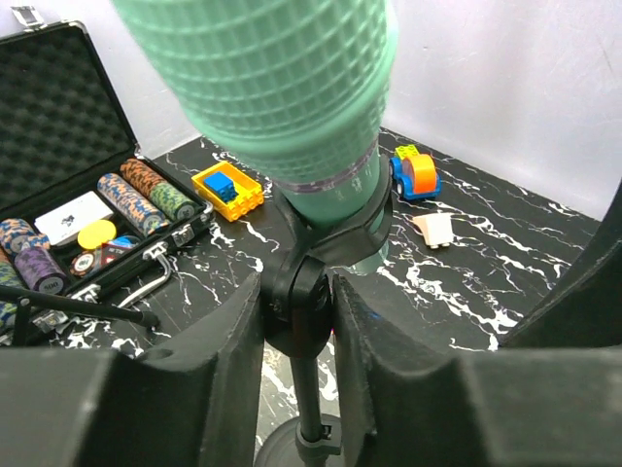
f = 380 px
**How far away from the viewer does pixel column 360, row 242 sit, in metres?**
0.131 m.

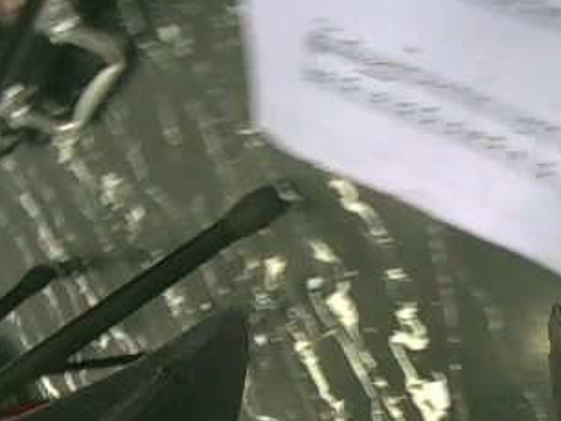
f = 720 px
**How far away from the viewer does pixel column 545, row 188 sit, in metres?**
0.246 m.

